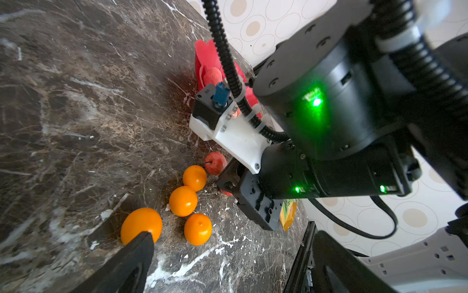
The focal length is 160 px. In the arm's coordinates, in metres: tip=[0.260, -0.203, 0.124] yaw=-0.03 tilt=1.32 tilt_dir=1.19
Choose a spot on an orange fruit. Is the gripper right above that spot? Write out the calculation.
Orange fruit: pixel (143, 219)
Spot straight below the gripper: (131, 257)
Gap right in the picture ~ -0.012 m (measured in the arm's xy plane; from this camera angle, the point appears right of the landing spot)
Gap up in the picture ~ 0.024 m
Picture right, in the arm's axes = (cos(yaw), sin(yaw)) = (cos(-0.03), sin(-0.03)) = (1.000, -0.030)
Picture up, in the arm's axes = (-sin(yaw), cos(yaw)) = (0.030, 1.000)
Move = gap right * picture right + gap up * picture up = -0.012 * (1.000, -0.030) + 0.024 * (0.030, 1.000) = (-0.011, 0.024) m
Target = tip + move = (0.260, -0.203) + (-0.011, 0.024) = (0.249, -0.179) m
Distance to move = sqrt((-0.011)**2 + 0.024**2) = 0.026 m
Lined up (within 0.02 m)? 0.026 >= 0.02, so no
